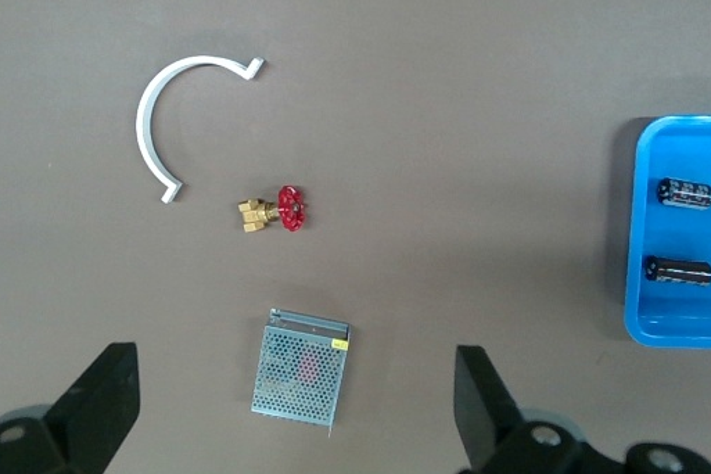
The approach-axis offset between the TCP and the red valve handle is 44cm.
